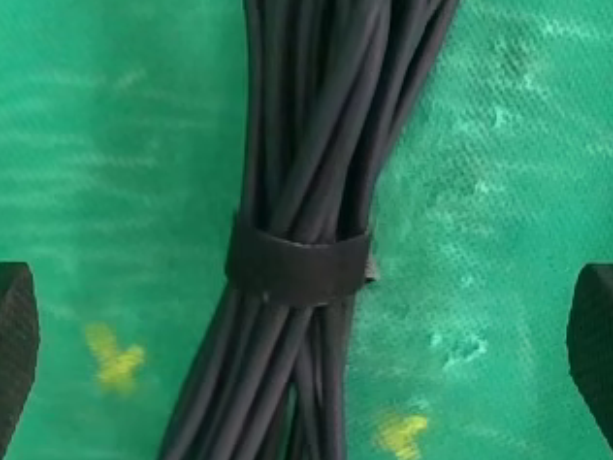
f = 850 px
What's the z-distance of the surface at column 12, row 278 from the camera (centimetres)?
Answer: 14
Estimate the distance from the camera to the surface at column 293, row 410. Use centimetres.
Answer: 17
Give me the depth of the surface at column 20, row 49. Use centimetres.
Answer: 17
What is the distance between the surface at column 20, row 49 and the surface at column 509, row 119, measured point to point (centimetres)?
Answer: 10
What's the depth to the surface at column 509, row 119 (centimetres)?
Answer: 17
